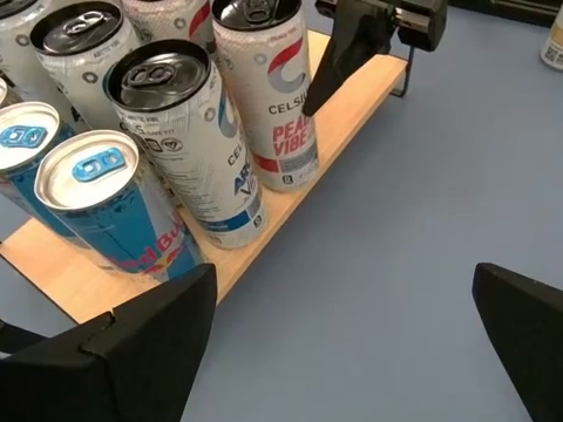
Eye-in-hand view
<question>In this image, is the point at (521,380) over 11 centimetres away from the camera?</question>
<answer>no</answer>
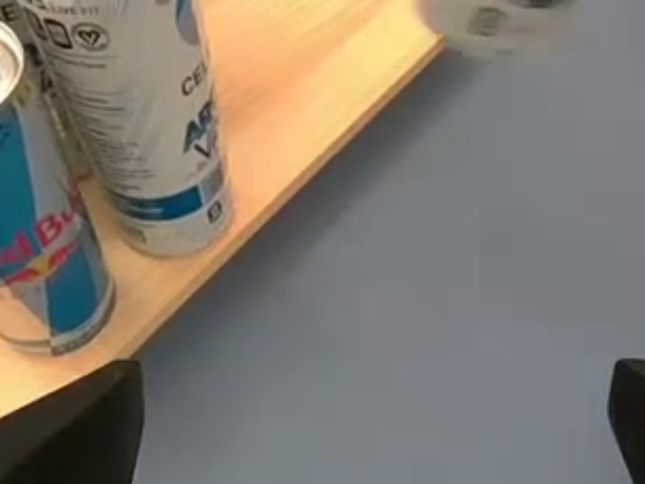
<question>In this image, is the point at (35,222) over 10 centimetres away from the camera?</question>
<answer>yes</answer>
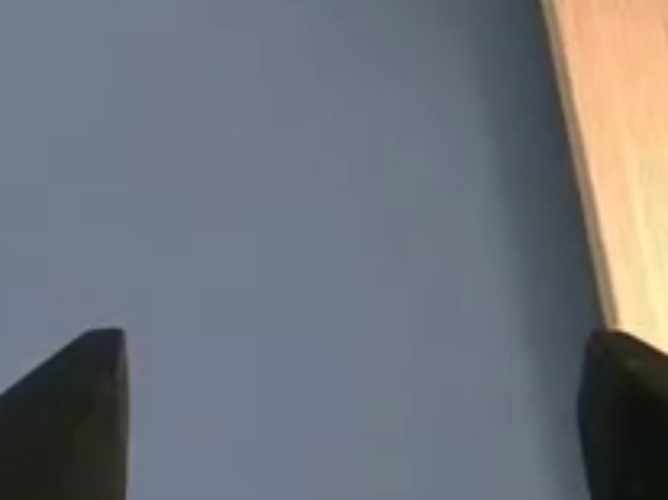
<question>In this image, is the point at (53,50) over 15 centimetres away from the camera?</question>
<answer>yes</answer>
